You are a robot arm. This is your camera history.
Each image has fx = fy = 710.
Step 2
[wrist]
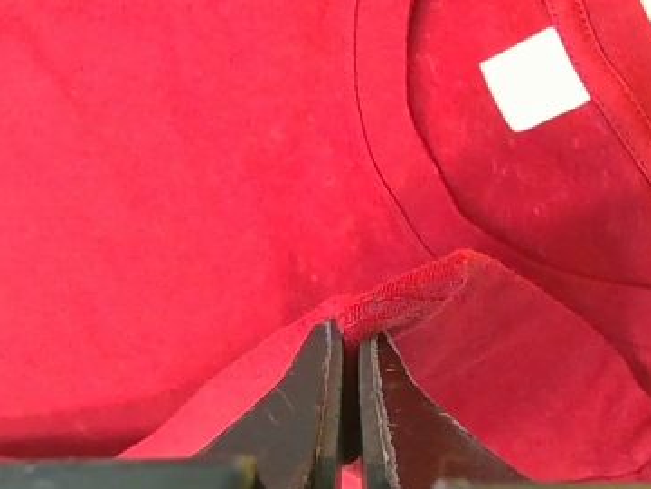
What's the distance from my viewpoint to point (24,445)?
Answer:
37.0 cm
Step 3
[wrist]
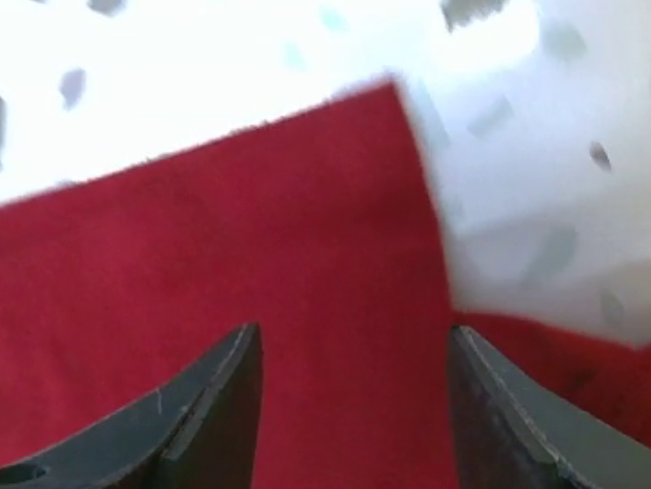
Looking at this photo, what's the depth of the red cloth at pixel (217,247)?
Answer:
19.0 cm
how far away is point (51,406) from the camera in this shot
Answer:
22.5 cm
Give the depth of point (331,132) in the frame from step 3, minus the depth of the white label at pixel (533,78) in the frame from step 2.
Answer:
-5.0 cm
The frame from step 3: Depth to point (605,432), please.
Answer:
8.8 cm
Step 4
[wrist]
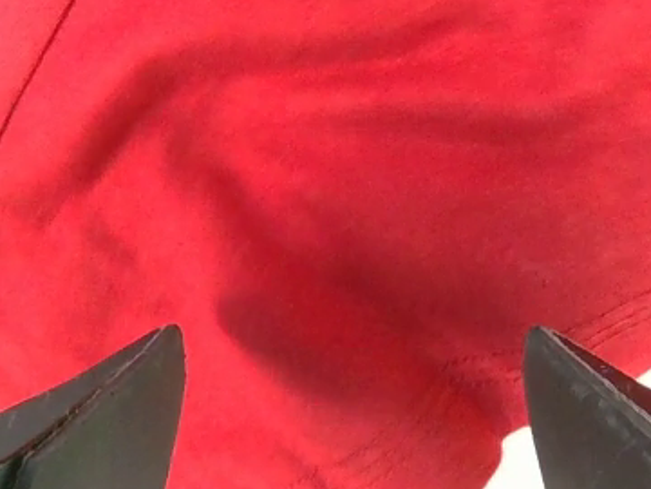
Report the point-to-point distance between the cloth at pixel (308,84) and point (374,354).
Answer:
6.4 cm
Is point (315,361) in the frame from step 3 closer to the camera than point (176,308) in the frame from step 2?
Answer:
yes
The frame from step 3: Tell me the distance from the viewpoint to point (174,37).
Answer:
17.9 cm
